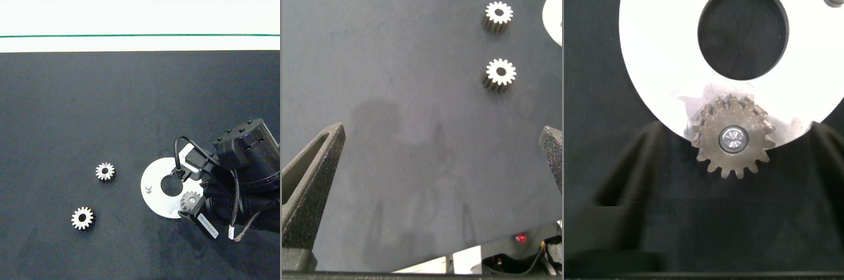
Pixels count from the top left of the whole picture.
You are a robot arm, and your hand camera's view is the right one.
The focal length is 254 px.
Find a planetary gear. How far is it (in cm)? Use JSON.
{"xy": [732, 145], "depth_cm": 12.1}
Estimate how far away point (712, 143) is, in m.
0.121
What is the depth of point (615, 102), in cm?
15.8
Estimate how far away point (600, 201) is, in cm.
8.1
